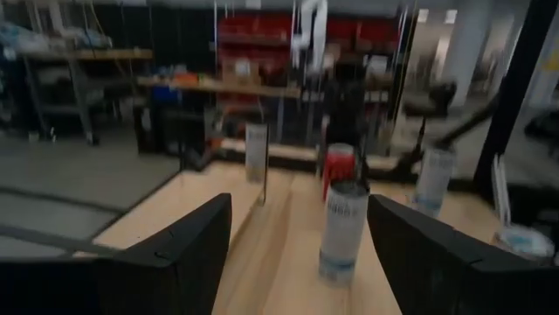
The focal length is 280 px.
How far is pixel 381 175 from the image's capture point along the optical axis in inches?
29.96

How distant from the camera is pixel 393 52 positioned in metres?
3.683

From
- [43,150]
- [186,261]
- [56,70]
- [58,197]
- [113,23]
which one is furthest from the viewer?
[113,23]

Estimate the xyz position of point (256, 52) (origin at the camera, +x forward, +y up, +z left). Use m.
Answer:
(3.902, 1.484, 0.346)

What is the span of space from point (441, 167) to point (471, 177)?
303mm

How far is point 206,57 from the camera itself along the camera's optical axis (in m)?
3.951

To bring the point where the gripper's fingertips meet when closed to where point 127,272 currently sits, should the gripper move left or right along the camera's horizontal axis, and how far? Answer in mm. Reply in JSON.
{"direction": "left", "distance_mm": 33}

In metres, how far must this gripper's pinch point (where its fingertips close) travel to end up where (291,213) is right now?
0.499

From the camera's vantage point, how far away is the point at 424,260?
7.4 cm

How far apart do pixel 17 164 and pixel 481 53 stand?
5656 millimetres

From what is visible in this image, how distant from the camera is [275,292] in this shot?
0.402m

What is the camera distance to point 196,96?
11.458ft

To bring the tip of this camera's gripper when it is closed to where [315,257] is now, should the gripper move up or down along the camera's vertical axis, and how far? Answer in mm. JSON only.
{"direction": "down", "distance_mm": 144}

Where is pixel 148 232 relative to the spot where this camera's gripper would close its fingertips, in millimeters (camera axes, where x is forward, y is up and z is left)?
(330, -93, 217)

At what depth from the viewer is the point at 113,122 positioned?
13.425ft

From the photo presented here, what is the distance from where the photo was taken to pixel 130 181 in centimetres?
258.5

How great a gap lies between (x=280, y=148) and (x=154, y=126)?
2543mm

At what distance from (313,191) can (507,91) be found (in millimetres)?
493

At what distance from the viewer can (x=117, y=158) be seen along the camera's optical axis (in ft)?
10.018

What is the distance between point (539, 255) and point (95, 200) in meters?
2.616

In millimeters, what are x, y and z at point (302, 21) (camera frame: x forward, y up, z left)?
(2513, 1239, -190)

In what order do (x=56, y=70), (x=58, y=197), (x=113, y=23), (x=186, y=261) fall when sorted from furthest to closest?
1. (x=113, y=23)
2. (x=56, y=70)
3. (x=58, y=197)
4. (x=186, y=261)

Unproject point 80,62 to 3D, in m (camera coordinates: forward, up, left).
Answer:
(3.443, 1.203, 2.468)

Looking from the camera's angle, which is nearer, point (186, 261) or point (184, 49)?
point (186, 261)

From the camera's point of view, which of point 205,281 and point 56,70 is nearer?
point 205,281

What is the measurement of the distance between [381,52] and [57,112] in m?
4.194
